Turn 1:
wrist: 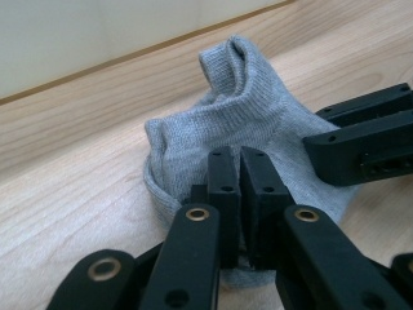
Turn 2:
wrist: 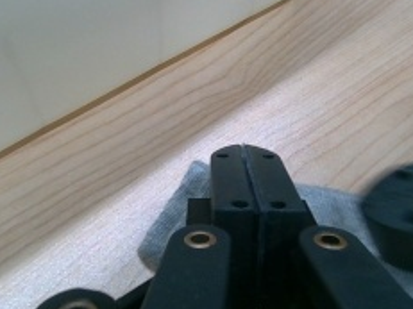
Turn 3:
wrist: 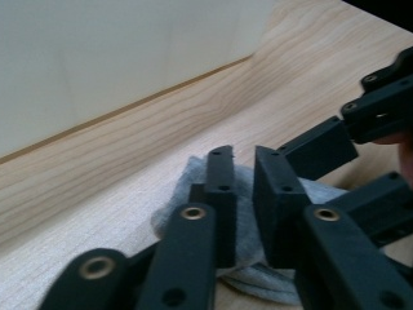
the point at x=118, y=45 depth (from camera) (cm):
13
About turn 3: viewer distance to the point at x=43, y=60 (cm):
11
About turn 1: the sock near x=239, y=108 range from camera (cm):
9
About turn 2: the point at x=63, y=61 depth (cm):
13
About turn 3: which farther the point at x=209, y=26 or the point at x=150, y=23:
point at x=209, y=26
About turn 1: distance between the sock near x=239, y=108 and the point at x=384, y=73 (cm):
14
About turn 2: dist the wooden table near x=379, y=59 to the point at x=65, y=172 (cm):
15
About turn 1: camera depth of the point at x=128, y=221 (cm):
11
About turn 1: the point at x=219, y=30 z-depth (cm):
18
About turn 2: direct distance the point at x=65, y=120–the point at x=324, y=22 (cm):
14
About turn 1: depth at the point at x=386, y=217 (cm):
12
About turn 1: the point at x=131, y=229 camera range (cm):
11
